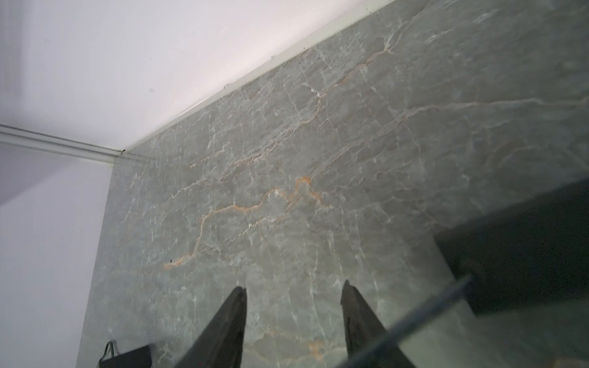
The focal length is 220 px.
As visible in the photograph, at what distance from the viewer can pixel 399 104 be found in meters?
0.125

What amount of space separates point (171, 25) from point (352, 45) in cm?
16.9

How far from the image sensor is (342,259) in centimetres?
13.5

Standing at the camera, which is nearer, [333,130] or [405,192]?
[405,192]

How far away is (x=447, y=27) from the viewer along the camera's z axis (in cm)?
11.4

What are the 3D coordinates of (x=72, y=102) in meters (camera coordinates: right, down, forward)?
(-0.362, -0.125, 0.348)

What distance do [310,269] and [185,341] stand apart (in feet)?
0.591

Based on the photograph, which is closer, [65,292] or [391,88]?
[391,88]

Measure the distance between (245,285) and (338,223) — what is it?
3.99 inches

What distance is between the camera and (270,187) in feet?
0.602

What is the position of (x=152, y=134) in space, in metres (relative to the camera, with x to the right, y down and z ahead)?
(-0.269, -0.089, 0.406)

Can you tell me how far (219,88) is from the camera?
0.261 meters

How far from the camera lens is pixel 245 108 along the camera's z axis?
22.2 cm

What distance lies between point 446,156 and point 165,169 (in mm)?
355

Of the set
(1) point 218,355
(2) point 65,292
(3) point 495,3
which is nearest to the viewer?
(1) point 218,355

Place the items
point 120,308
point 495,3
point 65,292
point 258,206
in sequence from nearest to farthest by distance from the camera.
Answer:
1. point 495,3
2. point 258,206
3. point 120,308
4. point 65,292

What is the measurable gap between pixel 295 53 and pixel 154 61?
17.4 centimetres

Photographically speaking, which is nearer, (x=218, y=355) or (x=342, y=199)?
(x=218, y=355)

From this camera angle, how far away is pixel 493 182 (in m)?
0.095

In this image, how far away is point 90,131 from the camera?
0.459 meters

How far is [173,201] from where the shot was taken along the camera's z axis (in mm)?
300

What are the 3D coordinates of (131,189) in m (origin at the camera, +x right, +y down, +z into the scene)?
(-0.323, 0.009, 0.429)

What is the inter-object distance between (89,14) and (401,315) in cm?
33.2
